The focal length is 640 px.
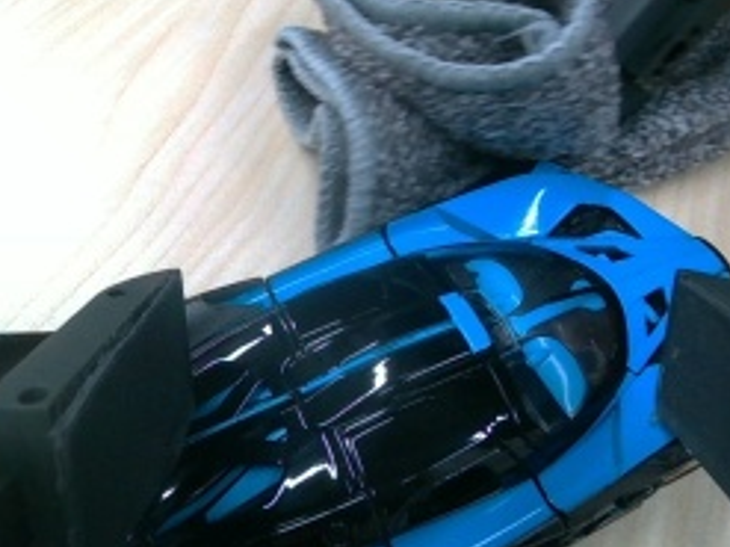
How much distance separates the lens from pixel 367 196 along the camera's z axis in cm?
13.1

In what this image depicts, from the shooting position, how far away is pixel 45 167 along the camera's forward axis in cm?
17.0

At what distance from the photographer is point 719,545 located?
116mm

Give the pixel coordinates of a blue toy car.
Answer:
(447,403)

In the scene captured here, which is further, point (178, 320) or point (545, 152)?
point (545, 152)

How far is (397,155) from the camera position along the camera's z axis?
131 millimetres

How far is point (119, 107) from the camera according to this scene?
0.598 feet

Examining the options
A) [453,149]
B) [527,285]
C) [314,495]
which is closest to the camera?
[314,495]

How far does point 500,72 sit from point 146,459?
89 millimetres

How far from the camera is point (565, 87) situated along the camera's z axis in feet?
0.405

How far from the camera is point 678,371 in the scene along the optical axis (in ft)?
0.285

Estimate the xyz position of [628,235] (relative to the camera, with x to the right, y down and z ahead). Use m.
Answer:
(0.048, -0.007, 0.117)

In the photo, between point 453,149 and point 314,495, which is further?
point 453,149

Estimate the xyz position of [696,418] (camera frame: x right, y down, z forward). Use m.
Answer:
(0.043, 0.019, 0.084)

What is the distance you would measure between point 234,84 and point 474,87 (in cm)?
9.1

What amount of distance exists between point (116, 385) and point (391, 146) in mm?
78

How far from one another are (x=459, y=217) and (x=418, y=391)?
43 mm

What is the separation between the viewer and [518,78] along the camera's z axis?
11.8 centimetres
